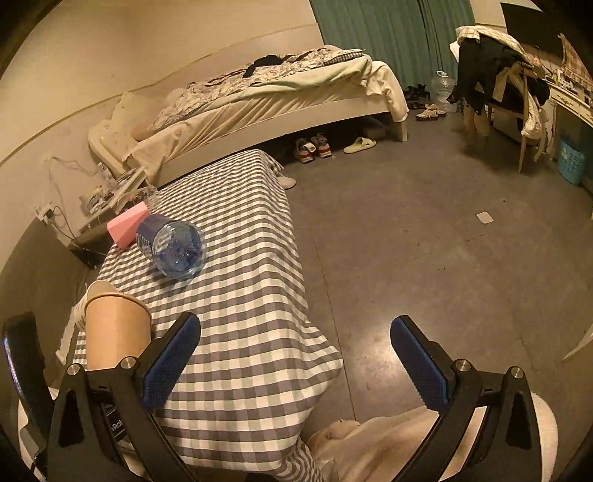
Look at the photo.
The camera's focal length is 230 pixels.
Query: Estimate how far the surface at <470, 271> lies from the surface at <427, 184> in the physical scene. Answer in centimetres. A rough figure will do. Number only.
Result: 57
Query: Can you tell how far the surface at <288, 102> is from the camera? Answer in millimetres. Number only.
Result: 1178
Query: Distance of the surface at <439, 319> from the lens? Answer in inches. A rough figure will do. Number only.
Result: 24
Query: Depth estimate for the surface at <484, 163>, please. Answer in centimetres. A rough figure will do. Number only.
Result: 104
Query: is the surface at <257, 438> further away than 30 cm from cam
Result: no
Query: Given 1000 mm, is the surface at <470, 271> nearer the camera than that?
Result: yes
